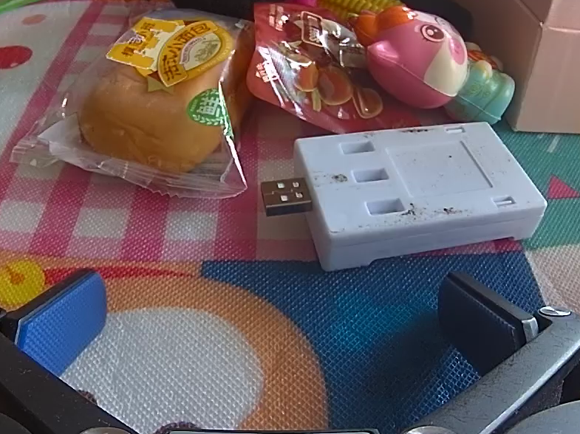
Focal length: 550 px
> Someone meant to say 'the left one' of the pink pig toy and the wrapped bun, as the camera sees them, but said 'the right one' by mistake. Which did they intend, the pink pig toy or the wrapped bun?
the wrapped bun
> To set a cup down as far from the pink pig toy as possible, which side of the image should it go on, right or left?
left
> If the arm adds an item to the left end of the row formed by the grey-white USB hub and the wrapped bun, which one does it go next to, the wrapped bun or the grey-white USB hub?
the wrapped bun
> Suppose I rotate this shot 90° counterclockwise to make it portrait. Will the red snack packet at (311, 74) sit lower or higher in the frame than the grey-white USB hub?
lower
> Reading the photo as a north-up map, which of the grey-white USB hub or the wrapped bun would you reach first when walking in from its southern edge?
the grey-white USB hub
